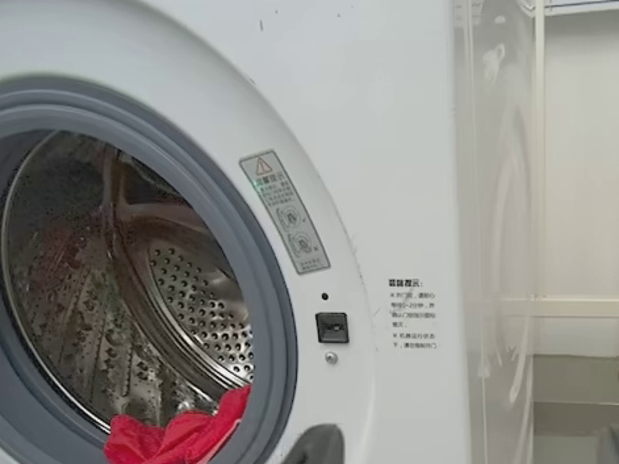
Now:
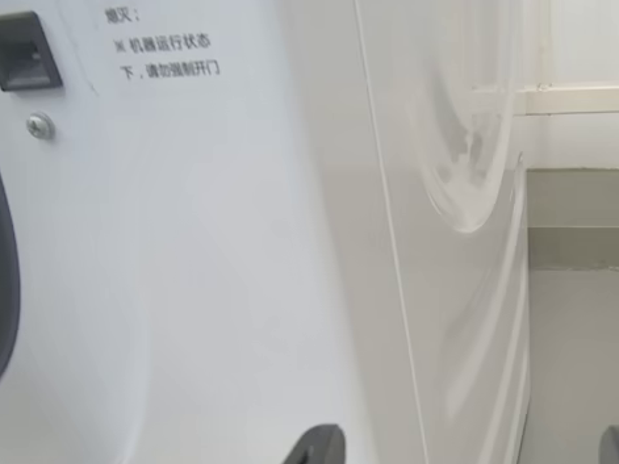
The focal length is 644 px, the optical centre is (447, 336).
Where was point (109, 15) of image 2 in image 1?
[394, 324]
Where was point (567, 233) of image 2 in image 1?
[559, 407]
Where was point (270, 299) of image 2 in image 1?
[435, 440]
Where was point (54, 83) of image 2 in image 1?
[345, 341]
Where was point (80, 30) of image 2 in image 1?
[379, 328]
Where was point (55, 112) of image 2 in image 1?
[340, 352]
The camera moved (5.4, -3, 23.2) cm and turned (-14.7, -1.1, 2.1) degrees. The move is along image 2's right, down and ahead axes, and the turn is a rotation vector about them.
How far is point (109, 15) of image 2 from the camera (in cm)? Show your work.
Match in image 1: (394, 324)
Lens distortion: small
Without the rotation = (394, 324) rotated by (14.7, 1.1, -2.1) degrees = (401, 156)
Shift in x = 401 - 109 = 292 px
Pixels from centre = 401 - 447 = -46 px
Depth = (focal length * move right - pixels from centre * move ahead) / shift = (644 * 5.4 - (-46) * 23.2) / 292 = (3477.6 - (-1067.2)) / 292 = 4544.8 / 292 = 15.6 cm
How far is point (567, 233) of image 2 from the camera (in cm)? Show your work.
Match in image 1: (559, 407)
Lens distortion: small
Without the rotation = (559, 407) rotated by (14.7, 1.1, -2.1) degrees = (572, 236)
Shift in x = 572 - 567 = 5 px, too small to triangulate
Estimated depth ≈ 92.8 cm
